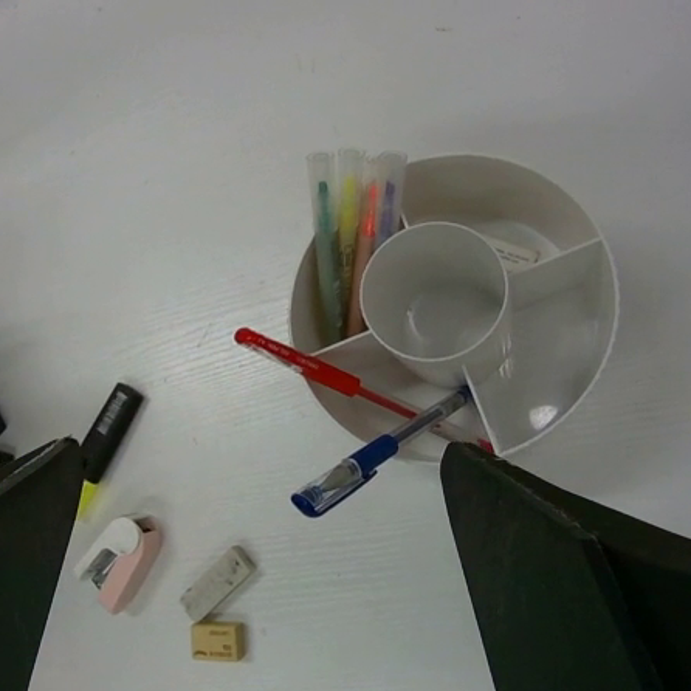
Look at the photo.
What is the remaining forward travel for the fingers to reach the small white cup at (434, 290)? (in metres) Digits only.
Answer: 0.180
Depth to the red pen at (316, 371), please. (in metres) Digits only.
Answer: 0.292
How far do I shift left or right to line up with the small white cup at (434, 290)? (in metres) Digits only. Positive means right.
Answer: 0.099
Is the red pen at (316, 371) on the left or right of the gripper as seen in the photo?
Answer: right
